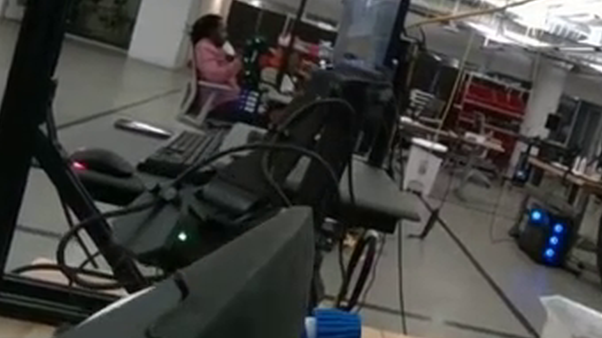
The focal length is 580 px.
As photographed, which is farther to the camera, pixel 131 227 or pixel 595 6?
pixel 595 6

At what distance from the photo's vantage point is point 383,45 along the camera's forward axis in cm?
106.3

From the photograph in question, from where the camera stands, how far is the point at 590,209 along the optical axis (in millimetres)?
5093

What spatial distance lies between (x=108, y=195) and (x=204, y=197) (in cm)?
67.9

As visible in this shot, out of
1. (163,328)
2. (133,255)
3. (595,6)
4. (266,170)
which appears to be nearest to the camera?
(163,328)

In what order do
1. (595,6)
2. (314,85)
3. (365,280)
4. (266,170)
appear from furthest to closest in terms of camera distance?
(595,6)
(365,280)
(314,85)
(266,170)

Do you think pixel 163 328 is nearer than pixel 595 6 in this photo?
Yes

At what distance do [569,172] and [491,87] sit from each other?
3.610 ft

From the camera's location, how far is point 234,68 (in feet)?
15.723

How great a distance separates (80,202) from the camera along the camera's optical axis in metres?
0.767

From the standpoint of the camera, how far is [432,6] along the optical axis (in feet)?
17.316

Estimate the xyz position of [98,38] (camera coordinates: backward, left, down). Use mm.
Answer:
(-5954, 1928, -1284)

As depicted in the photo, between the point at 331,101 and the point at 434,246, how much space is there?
422.3cm

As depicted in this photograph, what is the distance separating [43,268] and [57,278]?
0.035 meters

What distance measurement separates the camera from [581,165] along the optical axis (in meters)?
5.117

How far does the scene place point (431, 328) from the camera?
3173 millimetres

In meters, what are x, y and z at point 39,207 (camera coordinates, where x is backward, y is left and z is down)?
(-3.344, 1.349, 0.196)

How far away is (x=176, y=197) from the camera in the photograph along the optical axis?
55.0 cm

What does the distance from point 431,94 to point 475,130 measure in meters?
0.573

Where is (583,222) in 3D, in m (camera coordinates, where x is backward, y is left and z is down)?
(-5.079, -2.639, 0.509)

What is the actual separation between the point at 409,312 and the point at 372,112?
278.6cm

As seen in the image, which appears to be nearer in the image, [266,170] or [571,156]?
[266,170]

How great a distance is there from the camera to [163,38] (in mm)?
5826
